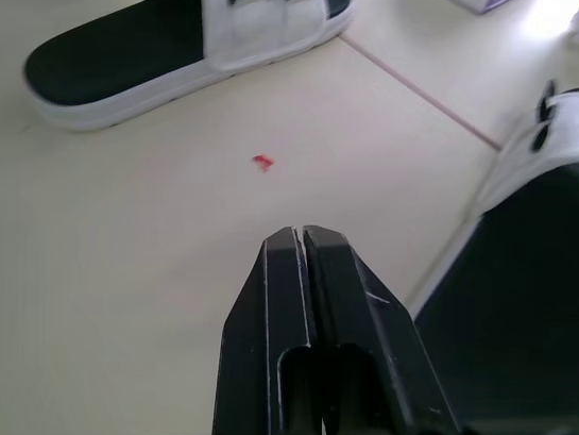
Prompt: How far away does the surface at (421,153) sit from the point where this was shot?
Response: 0.257 metres.

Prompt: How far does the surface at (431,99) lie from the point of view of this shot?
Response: 0.285 metres.

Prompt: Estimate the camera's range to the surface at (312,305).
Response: 0.070 metres.

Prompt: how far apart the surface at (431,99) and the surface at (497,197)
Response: 0.091 metres.

